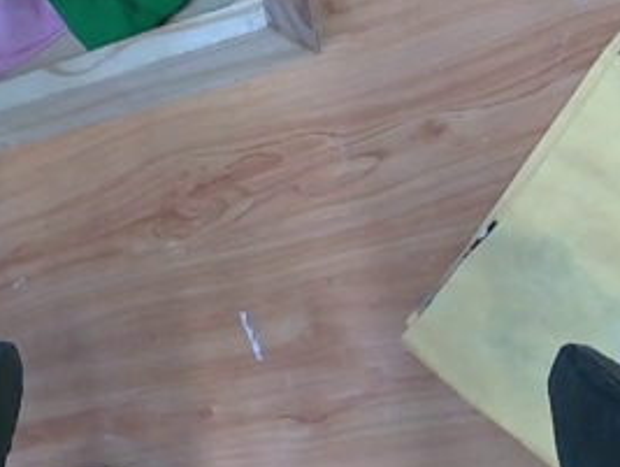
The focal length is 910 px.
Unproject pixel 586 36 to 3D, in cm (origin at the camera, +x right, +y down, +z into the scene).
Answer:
(11.9, -8.5, 38.9)

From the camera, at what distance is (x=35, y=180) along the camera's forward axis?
0.521m

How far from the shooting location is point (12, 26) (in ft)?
1.671

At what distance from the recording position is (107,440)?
1.596 feet

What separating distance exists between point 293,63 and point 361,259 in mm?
103

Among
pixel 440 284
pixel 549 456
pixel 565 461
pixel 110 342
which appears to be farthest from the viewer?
pixel 110 342

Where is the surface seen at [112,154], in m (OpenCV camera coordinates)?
(-0.108, -0.043, 0.497)

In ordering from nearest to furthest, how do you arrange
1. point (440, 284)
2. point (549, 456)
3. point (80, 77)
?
point (549, 456)
point (440, 284)
point (80, 77)

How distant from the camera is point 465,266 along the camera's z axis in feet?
1.295

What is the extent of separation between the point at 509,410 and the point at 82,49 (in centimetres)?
29.6

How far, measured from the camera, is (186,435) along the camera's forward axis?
0.465 meters

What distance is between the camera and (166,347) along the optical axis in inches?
18.67

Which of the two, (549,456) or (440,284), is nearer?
(549,456)

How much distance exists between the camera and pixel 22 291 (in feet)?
1.708

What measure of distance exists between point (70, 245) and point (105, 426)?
0.102m

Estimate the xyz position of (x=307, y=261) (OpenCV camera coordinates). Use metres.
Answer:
(-0.001, 0.014, 0.441)

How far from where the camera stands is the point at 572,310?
369mm

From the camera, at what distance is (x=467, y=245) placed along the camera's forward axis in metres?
0.400

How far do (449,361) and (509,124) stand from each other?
10.8cm

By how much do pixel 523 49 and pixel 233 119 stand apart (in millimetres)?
150

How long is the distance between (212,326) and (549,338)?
17.4 centimetres

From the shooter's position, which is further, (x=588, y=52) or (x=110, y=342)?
(x=110, y=342)

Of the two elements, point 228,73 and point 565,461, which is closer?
point 565,461
